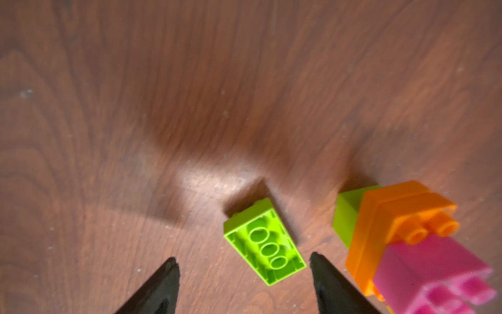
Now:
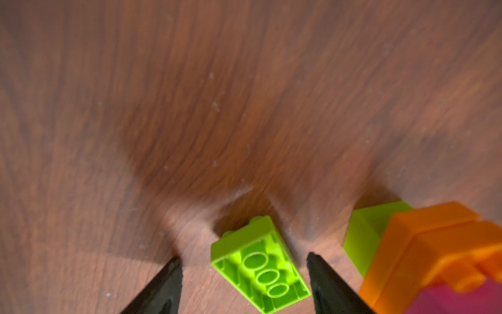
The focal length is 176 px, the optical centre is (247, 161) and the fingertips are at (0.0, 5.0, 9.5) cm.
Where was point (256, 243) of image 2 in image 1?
[259, 218]
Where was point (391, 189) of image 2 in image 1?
[368, 175]
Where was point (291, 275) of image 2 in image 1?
[289, 250]
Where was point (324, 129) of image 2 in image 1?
[308, 128]
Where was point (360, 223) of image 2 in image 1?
[343, 203]
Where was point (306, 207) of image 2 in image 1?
[298, 191]
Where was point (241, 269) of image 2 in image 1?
[248, 244]
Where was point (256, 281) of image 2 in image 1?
[260, 253]
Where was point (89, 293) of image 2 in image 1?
[124, 268]
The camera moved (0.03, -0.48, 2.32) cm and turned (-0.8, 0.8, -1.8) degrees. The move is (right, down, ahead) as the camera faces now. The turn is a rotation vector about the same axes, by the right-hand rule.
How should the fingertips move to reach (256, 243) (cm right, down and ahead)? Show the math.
In image 1: (259, 218)
Lens distortion: small
With the camera's turn undone = (259, 218) rotated by (0.8, -0.8, 1.8) degrees = (255, 216)
Disparity in y = 216 - 243 = -27 px
Pixels from centre = 216 - 161 = 55 px
Depth = (focal length * move down - pixels from centre * move ahead) / disparity = (176 * (-0.48) - 55 * 2.32) / (-27) = (-84.48 - 127.6) / (-27) = -212.08 / (-27) = 7.9 cm
Right of the camera: about 0.4 cm
Down from the camera: about 3.4 cm
From the fingertips = (right, down, depth) - fingertips = (0.4, 3.4, 7.9) - (0.0, 5.0, 9.5) = (0.4, -1.6, -1.6) cm
Would closing now pinch that exact spot? no
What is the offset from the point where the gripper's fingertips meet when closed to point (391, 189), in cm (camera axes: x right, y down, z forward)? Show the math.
In image 1: (368, 175)
Lens distortion: small
With the camera's turn undone = (368, 175) rotated by (0.8, -0.8, 1.8) degrees = (364, 176)
Disparity in x = 364 - 391 = -27 px
Pixels from centre = 364 - 247 = 117 px
Depth = (focal length * move right - pixels from centre * move ahead) / disparity = (176 * 0.03 - 117 * 2.32) / (-27) = (5.28 - 271.44) / (-27) = -266.16 / (-27) = 9.9 cm
Right of the camera: about 8.1 cm
Down from the camera: about 1.4 cm
From the fingertips = (right, down, depth) - fingertips = (8.1, 1.4, 9.9) - (0.0, 5.0, 9.5) = (8.1, -3.6, 0.4) cm
Would closing now pinch that exact spot? no
